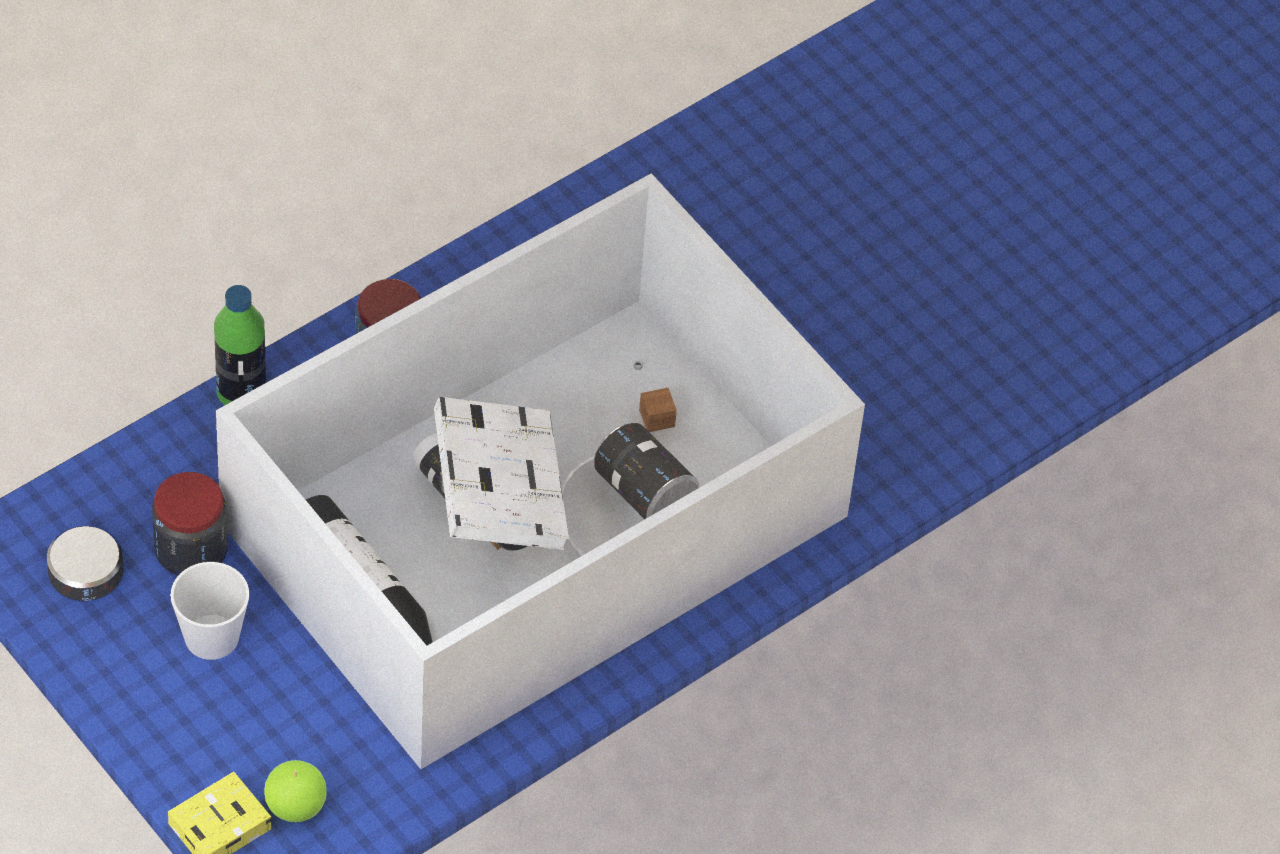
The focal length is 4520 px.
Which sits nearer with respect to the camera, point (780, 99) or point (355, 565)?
point (355, 565)

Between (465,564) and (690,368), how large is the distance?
0.387m

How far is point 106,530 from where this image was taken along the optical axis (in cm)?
515.3

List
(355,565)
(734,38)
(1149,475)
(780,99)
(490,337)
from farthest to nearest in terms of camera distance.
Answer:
(734,38) > (1149,475) > (780,99) > (490,337) > (355,565)

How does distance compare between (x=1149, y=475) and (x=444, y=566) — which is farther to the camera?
(x=1149, y=475)

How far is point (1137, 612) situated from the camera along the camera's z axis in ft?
19.350

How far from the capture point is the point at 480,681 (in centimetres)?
492.8

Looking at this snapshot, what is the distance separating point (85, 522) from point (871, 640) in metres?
1.174

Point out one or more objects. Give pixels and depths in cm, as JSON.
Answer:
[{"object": "can", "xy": [642, 469], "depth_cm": 509.2}, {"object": "box", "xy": [220, 818], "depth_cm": 490.5}]

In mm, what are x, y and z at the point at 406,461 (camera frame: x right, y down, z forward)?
(-270, 40, 5227)

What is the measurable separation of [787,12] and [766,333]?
4.694ft

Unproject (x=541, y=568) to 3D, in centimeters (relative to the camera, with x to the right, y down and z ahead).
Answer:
(-11.2, 16.1, 515.0)

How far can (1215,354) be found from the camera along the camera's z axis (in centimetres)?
615.3

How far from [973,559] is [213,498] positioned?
4.158 ft

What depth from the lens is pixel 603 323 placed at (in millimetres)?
5360

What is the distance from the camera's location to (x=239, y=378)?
5211mm

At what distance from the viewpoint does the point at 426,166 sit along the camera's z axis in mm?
6275

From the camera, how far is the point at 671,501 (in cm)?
509.2
